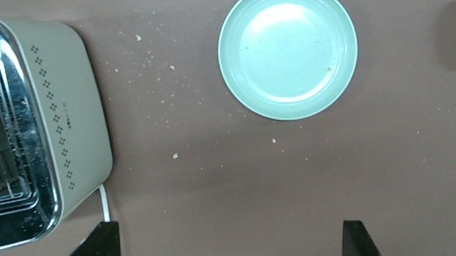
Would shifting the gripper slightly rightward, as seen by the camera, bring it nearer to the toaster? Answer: No.
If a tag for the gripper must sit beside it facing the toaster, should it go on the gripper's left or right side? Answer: Left.
